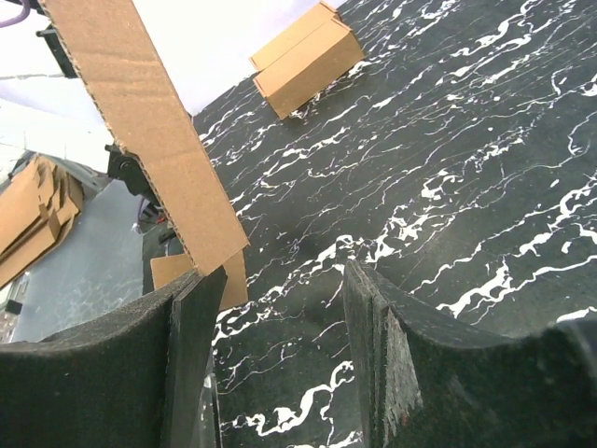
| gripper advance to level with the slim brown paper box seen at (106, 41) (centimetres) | 4.7 |
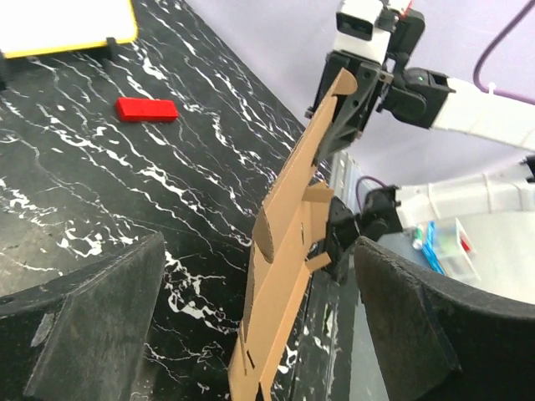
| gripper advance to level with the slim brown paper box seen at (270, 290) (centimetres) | 8.5 |
